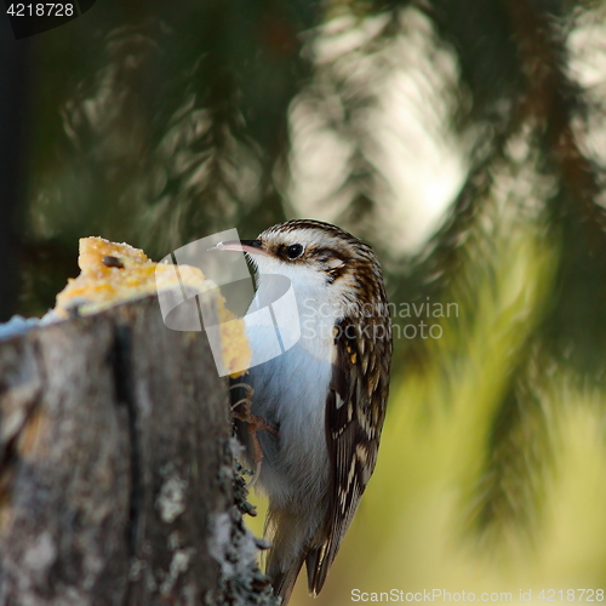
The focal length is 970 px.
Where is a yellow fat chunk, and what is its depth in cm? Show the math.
Pixel: (138, 281)
Endpoints: (78, 264), (245, 335)
Apparent span = sqrt((245 - 78)^2 + (335 - 264)^2) = 181 px
Physical span ≈ 4.3 cm
Distance from the camera = focal length * physical span / apparent span = 970 * 4.3 / 181 = 23.0 cm
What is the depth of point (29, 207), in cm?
27.8
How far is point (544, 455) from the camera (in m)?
0.284
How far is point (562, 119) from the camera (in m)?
0.281
